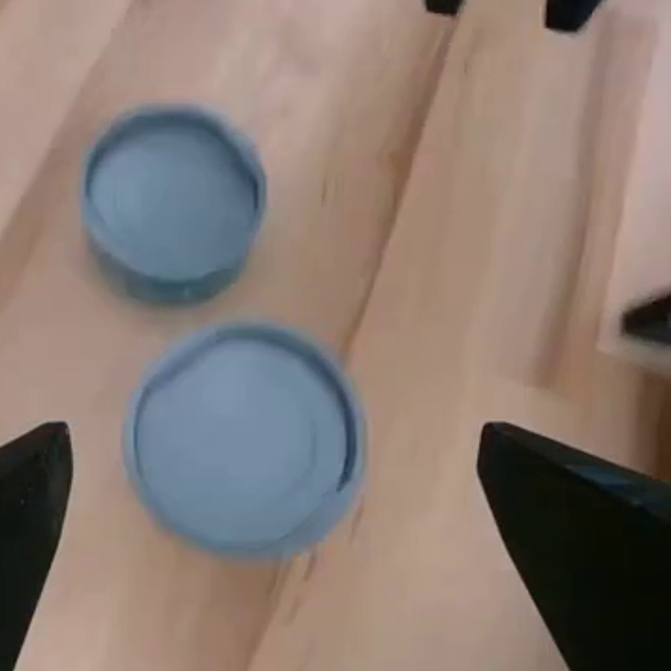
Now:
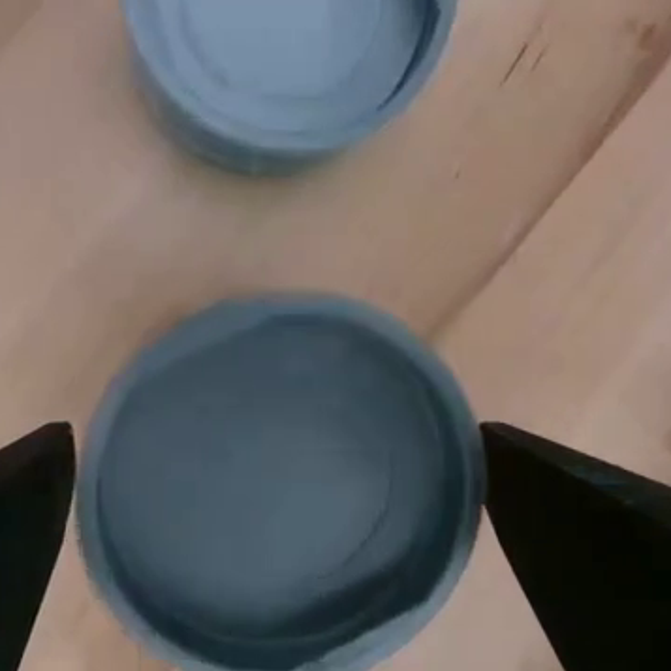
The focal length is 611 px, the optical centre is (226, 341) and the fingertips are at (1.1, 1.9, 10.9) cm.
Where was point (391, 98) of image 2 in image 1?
[249, 231]
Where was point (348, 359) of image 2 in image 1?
[263, 352]
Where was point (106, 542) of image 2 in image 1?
[154, 502]
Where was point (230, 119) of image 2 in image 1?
[165, 270]
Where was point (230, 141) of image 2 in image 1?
[168, 282]
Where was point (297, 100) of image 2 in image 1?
[199, 249]
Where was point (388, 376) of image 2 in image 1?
[287, 355]
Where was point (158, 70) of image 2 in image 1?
[115, 251]
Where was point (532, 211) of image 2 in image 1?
[370, 274]
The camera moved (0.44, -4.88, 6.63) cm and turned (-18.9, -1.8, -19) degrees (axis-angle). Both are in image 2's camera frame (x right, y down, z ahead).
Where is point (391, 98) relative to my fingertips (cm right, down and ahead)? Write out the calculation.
Match in image 1: (249, 231)
Lens distortion: small
Corrected for the turn = (249, 231) rotated by (18.9, 1.8, 19) degrees = (347, 24)
Parallax in y = 24 - 98 = -74 px
Pixels from centre = 24 - 341 = -317 px
Depth = (focal length · move down - pixels from centre · move ahead) / parallax = (611 · (-4.88) - (-317) · 6.63) / (-74) = (-2981.68 - (-2101.71)) / (-74) = -879.97 / (-74) = 11.9 cm
Right of the camera = (x - centre x) · depth / focal length = (391 - 226) · 11.9 / 611 = 3.2 cm
Down from the camera = (y - centre y) · depth / focal length = (98 - 341) · 11.9 / 611 = -4.7 cm
Offset = (right, down, depth) - fingertips = (3.2, -4.7, 11.9) - (1.1, 1.9, 10.9) = (2.1, -6.6, 1.0) cm
Would the fingertips close on that exact spot? no
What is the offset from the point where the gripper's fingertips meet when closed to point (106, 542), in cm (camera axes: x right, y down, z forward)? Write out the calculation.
Match in image 1: (154, 502)
Lens distortion: small
Corrected for the turn = (154, 502) rotated by (18.9, 1.8, 19) degrees = (160, 272)
Parallax in y = 272 - 542 = -270 px
Pixels from centre = 272 - 341 = -69 px
Depth = (focal length · move down - pixels from centre · move ahead) / parallax = (611 · (-4.88) - (-69) · 6.63) / (-270) = (-2981.68 - (-457.47)) / (-270) = -2524.21 / (-270) = 9.3 cm
Right of the camera = (x - centre x) · depth / focal length = (106 - 226) · 9.3 / 611 = -1.8 cm
Down from the camera = (y - centre y) · depth / focal length = (542 - 341) · 9.3 / 611 = 3.1 cm
Offset = (right, down, depth) - fingertips = (-1.8, 3.1, 9.3) - (1.1, 1.9, 10.9) = (-2.9, 1.2, -1.6) cm
Would the fingertips close on that exact spot? maybe
